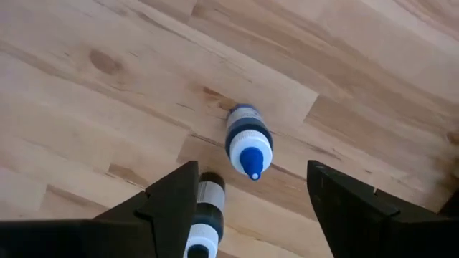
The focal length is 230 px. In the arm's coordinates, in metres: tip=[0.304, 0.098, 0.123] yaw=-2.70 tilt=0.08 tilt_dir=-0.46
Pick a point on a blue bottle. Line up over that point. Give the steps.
Blue bottle: at (249, 139)
Going straight down, the gripper lands at: (253, 140)
Offset right in the picture ≈ -0.002 m
Offset up in the picture ≈ 0.000 m
Picture right, in the arm's axes = (cos(yaw), sin(yaw)) = (cos(-2.70), sin(-2.70)) = (-0.904, -0.427)
Picture up, in the arm's axes = (-sin(yaw), cos(yaw)) = (0.427, -0.904)
Move = offset right × picture right + offset up × picture up = -0.002 × (-0.904, -0.427) + 0.000 × (0.427, -0.904) = (0.002, 0.001) m
New position = tip + move = (0.304, 0.098) + (0.002, 0.001) = (0.306, 0.099) m
Distance to move = √(0.002² + 0.001²) = 0.002 m
Lined up before the move (within 0.02 m)? 0.002 < 0.02, so yes
